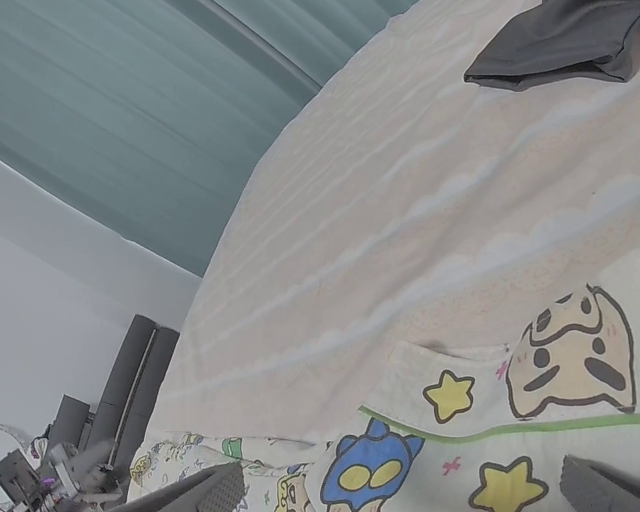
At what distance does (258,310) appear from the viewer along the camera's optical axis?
16.12 inches

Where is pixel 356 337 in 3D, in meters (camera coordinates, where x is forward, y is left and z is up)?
(0.214, -0.023, -0.053)

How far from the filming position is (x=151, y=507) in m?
0.058

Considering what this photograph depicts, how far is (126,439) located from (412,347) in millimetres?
2190

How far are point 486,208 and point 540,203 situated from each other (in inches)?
1.36

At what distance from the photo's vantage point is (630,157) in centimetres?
10.6

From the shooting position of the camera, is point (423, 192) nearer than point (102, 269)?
Yes

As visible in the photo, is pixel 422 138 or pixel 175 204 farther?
pixel 175 204

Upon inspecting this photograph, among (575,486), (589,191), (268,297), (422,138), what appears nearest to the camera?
(575,486)

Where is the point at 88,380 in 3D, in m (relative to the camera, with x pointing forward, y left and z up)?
(1.863, 1.482, -0.713)

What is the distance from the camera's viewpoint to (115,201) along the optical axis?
2056 millimetres

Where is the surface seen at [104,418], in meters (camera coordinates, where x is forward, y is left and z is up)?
(1.693, 1.293, -0.877)

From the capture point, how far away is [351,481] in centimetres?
12.1

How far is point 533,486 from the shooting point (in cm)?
7.0

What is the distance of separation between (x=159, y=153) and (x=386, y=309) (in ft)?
6.307

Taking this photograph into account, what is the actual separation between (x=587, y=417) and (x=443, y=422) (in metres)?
0.061

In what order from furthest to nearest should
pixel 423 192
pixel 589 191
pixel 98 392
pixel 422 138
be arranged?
1. pixel 98 392
2. pixel 422 138
3. pixel 423 192
4. pixel 589 191

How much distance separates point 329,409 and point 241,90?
1.572 meters

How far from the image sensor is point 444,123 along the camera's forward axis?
270 mm

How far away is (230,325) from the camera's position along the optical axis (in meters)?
0.486

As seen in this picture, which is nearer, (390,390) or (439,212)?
(390,390)

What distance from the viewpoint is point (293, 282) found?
1.176ft

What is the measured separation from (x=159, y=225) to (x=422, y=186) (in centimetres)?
224.4
